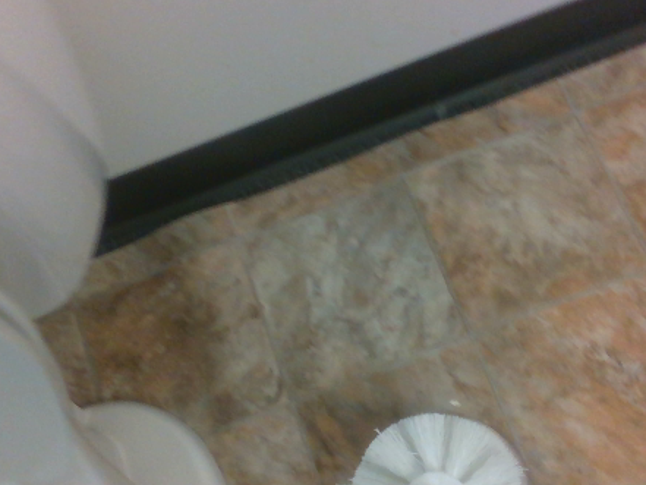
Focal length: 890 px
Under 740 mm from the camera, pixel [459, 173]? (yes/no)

No

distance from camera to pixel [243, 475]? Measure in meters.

0.902 m

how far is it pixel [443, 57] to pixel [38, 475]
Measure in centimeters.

63.9 cm

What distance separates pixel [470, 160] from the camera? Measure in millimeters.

978 mm

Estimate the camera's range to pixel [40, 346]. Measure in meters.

0.398 m

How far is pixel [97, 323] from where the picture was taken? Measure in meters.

0.977 m

